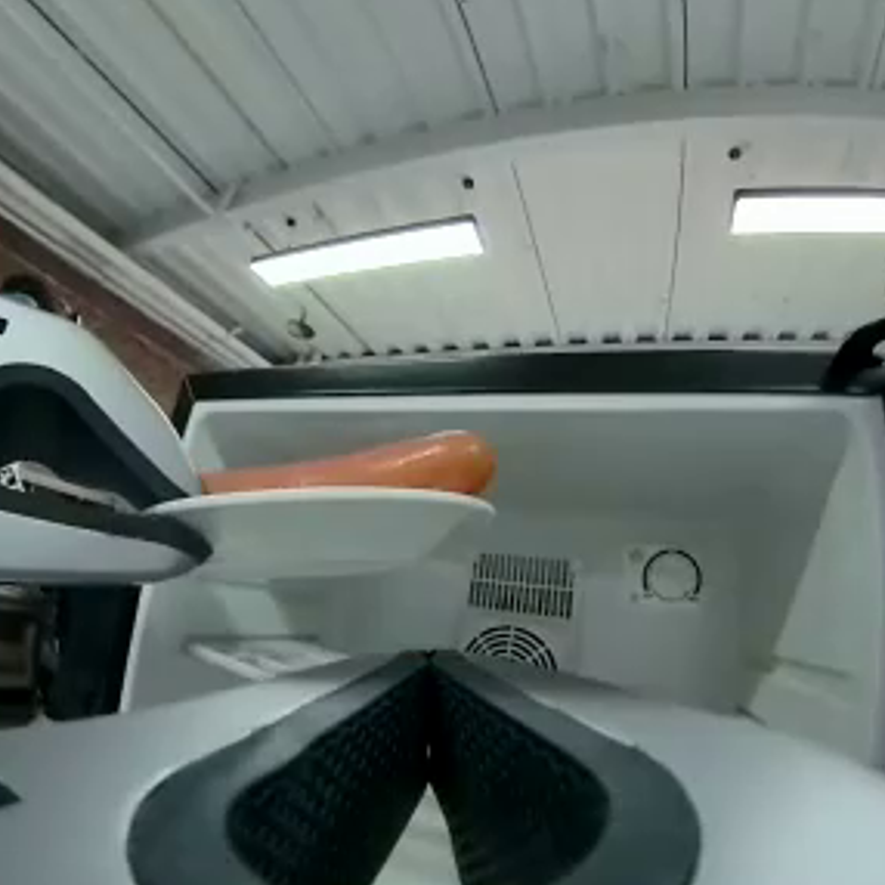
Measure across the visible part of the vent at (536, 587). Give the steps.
Real size ≈ 8.7 cm
Edges: (472, 582), (574, 590)
Size in pixels = sqrt((574 - 472)^2 + (590 - 582)^2) = 102 px
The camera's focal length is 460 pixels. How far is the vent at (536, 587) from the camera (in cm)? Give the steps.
Depth = focal length * real size / size in pixels = 460 * 8.7 / 102 = 39.2 cm
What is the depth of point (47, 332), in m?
0.129
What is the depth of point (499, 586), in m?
0.385
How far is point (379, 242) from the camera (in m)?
1.974
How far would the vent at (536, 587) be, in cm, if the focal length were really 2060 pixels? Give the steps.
Depth = focal length * real size / size in pixels = 2060 * 8.7 / 102 = 175.7 cm
